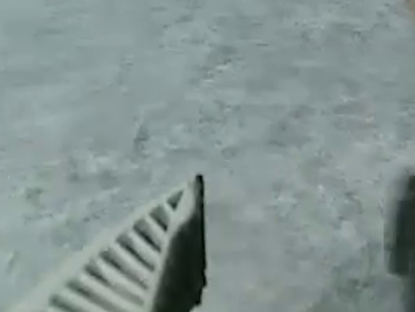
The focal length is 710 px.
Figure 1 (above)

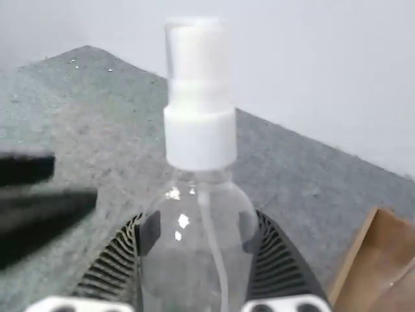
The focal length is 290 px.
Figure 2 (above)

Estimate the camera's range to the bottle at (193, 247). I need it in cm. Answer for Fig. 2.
The distance from the camera to the bottle at (193, 247) comes out to 10.5cm.
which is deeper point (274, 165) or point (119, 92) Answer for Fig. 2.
Looking at point (274, 165) and point (119, 92), the one further back is point (119, 92).
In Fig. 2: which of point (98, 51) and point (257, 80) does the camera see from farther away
Seen from the camera, of point (98, 51) and point (257, 80) the further one is point (98, 51).
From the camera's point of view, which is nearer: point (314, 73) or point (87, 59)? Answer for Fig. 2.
Between point (314, 73) and point (87, 59), the one more in the foreground is point (314, 73).
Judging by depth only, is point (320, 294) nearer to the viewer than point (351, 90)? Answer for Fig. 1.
yep
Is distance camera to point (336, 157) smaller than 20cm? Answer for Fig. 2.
nope
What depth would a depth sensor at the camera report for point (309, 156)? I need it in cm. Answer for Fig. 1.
The depth of point (309, 156) is 27.1cm.
